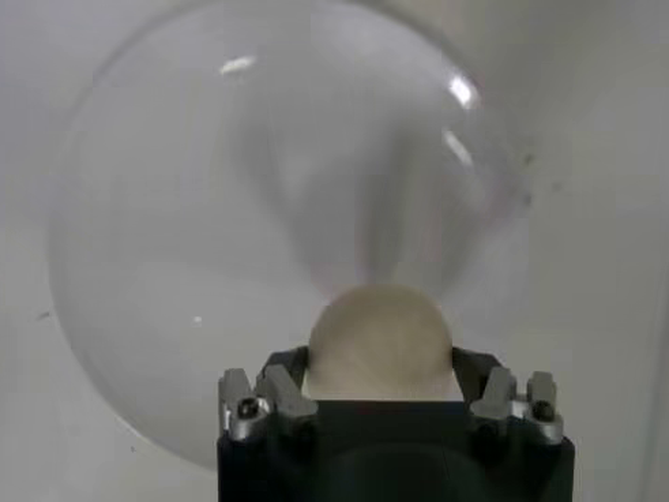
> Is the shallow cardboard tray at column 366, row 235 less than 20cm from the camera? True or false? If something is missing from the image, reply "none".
none
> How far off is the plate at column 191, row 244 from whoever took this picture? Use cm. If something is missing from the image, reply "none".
approx. 29.8cm
